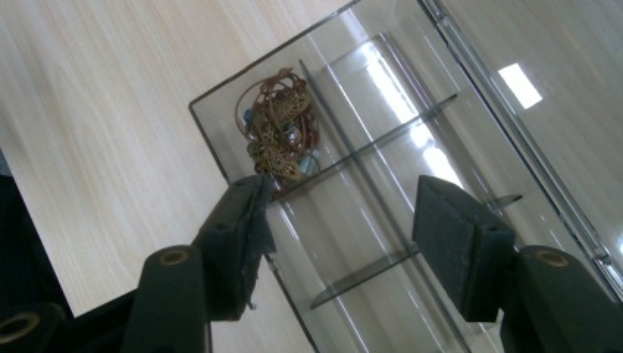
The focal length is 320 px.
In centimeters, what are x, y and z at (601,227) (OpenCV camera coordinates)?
(15.7, 2.7, 17.1)

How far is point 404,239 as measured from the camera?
185 mm

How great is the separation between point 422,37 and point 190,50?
0.149 m

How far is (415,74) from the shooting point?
190 mm

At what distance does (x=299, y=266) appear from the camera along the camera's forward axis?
0.634 ft

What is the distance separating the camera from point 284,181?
180mm

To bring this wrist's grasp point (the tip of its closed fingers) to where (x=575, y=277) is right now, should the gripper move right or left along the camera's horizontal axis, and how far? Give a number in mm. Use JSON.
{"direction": "right", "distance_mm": 40}

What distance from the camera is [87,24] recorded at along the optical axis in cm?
22.5

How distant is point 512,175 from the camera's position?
0.179 metres

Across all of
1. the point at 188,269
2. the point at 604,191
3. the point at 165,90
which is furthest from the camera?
the point at 165,90

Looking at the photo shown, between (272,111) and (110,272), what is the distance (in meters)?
0.154

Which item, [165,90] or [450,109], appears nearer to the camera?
[450,109]

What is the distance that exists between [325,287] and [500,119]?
14.0cm

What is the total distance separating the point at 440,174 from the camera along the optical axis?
0.185 m

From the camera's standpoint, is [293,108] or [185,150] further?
[185,150]

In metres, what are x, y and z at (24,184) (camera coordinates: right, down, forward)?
(-0.204, 0.006, 0.225)

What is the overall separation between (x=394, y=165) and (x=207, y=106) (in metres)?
0.111

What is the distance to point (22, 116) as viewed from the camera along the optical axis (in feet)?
0.750

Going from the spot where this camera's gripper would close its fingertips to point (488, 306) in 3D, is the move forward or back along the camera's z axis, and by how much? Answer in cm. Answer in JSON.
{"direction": "back", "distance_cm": 4.1}

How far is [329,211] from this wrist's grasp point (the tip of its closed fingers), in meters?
0.081

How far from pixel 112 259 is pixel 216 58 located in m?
0.151

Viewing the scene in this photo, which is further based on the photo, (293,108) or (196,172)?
(196,172)

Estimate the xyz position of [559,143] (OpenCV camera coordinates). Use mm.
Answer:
(138, -18, 176)

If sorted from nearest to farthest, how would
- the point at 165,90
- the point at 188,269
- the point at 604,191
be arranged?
the point at 188,269 < the point at 604,191 < the point at 165,90

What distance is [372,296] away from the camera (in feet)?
0.610

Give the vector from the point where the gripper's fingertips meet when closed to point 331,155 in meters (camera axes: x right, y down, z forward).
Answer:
(0.004, -0.019, 0.081)

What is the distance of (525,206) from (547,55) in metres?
0.087
